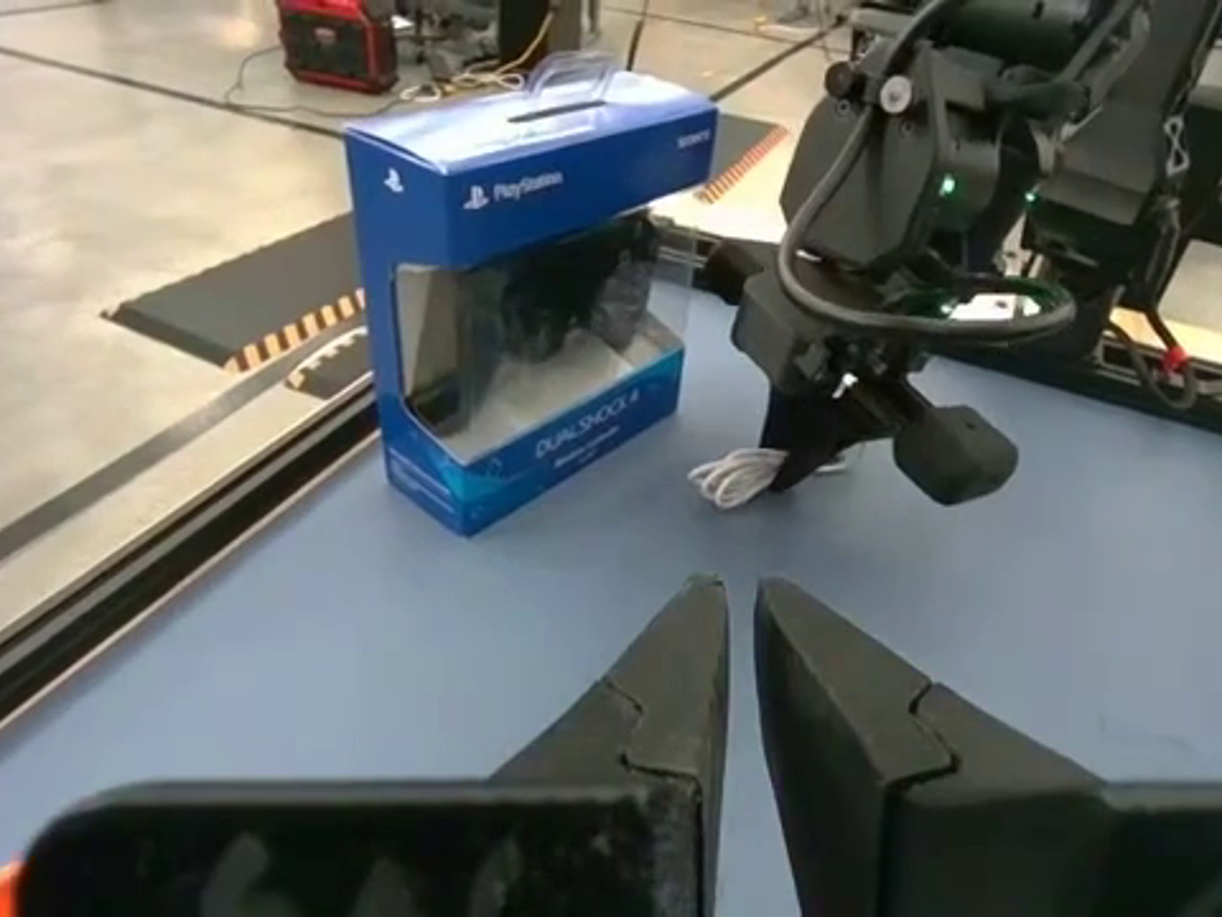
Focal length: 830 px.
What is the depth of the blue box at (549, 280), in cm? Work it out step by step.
Real size: about 20.5 cm
Opposite edges: (525, 89), (574, 473)
Apparent size = sqrt((574 - 525)^2 + (473 - 89)^2) = 387 px
Distance from the camera = focal length * real size / apparent size = 830 * 20.5 / 387 = 44.0 cm
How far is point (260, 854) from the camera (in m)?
0.03
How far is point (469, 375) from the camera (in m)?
0.41
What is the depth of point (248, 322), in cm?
256.7
